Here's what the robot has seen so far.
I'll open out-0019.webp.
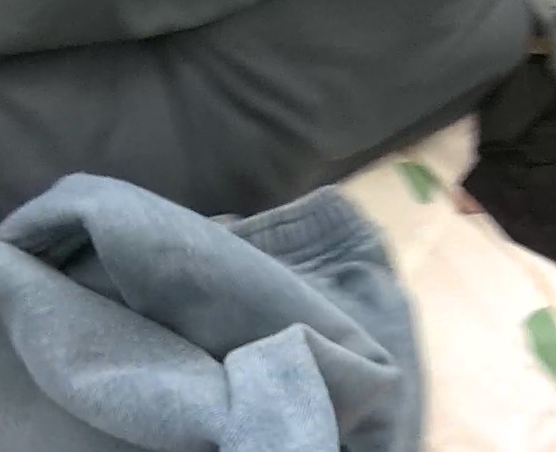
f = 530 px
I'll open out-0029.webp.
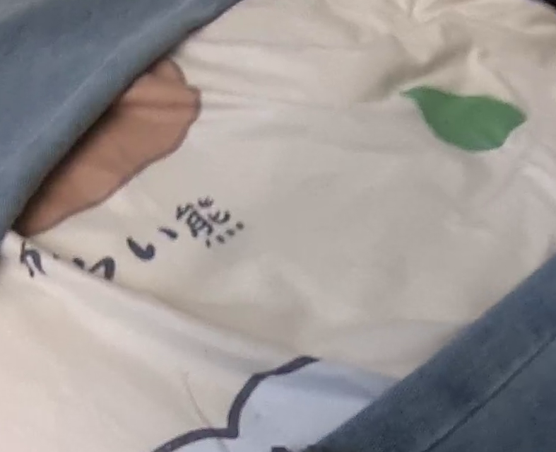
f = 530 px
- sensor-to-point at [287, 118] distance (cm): 21.6
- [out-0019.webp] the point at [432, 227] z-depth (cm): 48.1
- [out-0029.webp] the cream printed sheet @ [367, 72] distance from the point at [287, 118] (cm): 4.9
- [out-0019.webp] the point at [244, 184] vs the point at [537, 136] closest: point at [244, 184]
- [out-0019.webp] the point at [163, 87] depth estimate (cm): 31.5
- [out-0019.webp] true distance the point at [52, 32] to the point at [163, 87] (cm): 8.6
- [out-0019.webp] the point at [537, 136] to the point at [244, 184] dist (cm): 33.3
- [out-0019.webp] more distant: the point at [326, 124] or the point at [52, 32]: point at [326, 124]
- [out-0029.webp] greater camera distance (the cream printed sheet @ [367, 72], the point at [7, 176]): cream printed sheet @ [367, 72]
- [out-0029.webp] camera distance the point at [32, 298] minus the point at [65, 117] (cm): -4.9
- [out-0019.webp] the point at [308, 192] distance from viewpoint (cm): 44.9
